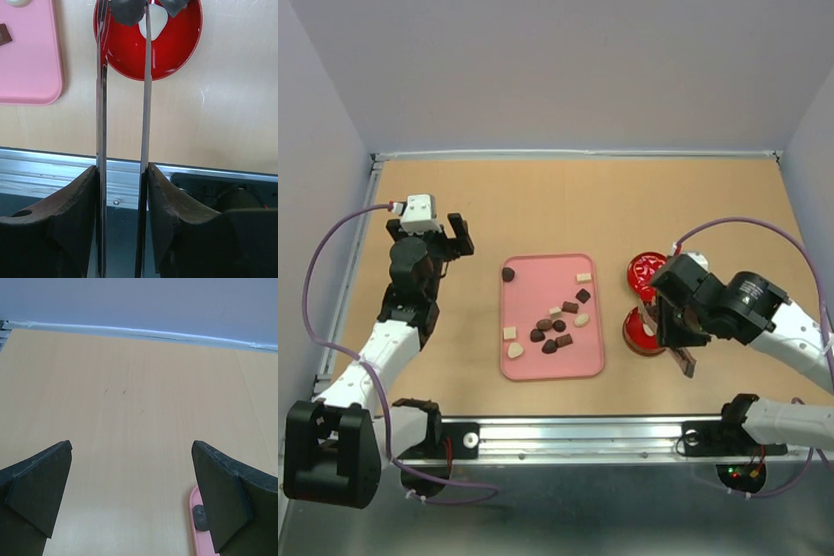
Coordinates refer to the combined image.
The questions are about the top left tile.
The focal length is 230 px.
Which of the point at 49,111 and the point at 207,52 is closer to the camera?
the point at 207,52

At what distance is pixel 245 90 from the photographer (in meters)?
0.28

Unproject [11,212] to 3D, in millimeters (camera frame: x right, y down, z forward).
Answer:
(-231, 132, 401)

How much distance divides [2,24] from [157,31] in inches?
7.19

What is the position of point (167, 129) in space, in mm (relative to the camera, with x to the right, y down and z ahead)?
(38, -13, 312)

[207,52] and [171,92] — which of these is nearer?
[207,52]

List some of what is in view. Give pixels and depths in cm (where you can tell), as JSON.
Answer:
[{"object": "open red tin", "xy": [179, 49], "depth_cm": 25.0}, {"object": "dark chocolate", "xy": [127, 11]}]

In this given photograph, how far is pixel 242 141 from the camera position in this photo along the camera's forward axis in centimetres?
31.1

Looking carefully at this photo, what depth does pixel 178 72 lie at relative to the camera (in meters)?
0.28

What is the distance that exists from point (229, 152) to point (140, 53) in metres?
0.18

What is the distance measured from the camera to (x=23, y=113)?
12.46 inches

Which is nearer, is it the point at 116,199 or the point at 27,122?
the point at 27,122

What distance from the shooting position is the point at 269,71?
0.27 metres

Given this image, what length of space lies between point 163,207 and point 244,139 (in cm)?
26.5

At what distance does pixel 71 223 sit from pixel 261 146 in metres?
0.30

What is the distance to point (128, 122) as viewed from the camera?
12.29 inches

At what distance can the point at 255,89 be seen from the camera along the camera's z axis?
281mm

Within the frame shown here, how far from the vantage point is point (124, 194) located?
365mm
